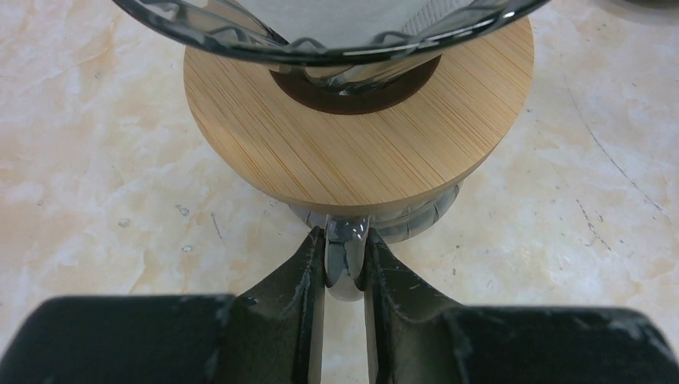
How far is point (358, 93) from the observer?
0.352ft

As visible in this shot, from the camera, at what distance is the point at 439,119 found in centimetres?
10.4

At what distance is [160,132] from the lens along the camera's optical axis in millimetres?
237

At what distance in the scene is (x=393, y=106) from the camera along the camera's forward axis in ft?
0.35

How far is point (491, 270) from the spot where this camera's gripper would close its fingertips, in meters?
0.10

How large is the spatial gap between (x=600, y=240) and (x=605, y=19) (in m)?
0.16

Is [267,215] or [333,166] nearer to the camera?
[333,166]

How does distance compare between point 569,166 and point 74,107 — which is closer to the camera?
point 569,166

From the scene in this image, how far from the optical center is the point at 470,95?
10.5 cm

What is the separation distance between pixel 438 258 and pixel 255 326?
17.0 cm

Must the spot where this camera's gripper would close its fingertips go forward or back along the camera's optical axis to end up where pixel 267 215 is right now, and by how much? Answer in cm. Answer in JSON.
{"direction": "forward", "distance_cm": 6.4}

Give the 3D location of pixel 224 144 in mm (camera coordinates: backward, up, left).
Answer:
(-106, 15, 37)

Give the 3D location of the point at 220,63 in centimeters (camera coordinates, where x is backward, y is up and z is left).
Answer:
(-11.5, 4.3, 4.1)

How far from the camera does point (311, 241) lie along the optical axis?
0.12 meters

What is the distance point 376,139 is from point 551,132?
16.9 cm

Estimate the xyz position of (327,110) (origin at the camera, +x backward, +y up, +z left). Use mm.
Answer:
(-107, 25, 6)

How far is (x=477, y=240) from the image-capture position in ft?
0.66

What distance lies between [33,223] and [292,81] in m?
0.22

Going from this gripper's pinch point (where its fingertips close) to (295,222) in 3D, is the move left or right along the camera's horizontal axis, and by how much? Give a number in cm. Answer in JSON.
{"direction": "left", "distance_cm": 3.0}

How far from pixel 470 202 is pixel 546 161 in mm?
56

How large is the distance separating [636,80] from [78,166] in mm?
379

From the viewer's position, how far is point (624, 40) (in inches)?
9.34

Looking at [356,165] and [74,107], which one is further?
[74,107]

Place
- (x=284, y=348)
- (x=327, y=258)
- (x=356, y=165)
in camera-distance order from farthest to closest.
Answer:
(x=327, y=258)
(x=356, y=165)
(x=284, y=348)

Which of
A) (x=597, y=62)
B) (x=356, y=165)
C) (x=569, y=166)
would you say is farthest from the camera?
(x=597, y=62)

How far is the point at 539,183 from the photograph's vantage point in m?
0.21

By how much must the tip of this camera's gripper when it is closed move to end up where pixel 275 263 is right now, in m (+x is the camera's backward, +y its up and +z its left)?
(-0.054, -0.023, 0.041)
